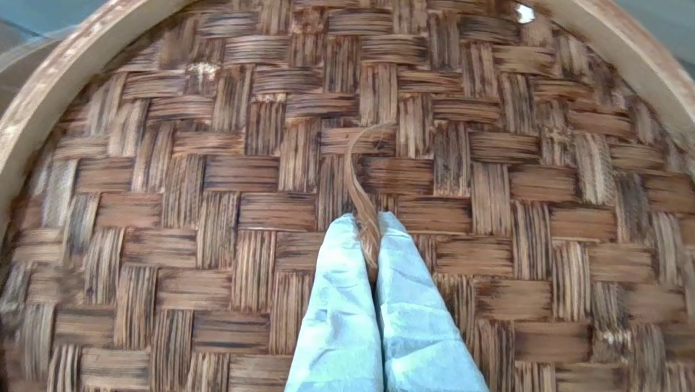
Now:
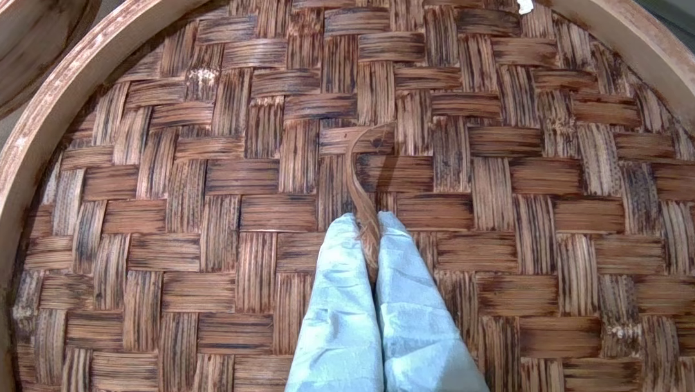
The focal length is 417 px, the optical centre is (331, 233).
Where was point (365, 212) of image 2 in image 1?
moved
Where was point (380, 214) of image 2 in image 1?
moved
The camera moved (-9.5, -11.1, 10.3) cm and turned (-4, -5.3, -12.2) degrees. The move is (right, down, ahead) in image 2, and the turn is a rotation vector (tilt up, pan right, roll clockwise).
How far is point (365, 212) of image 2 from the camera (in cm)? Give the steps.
Match in image 1: it moved, so can't triangulate
Depth by eye ≈ 13.7 cm
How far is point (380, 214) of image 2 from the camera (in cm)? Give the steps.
Match in image 1: it moved, so can't triangulate
Depth by eye ≈ 14.1 cm
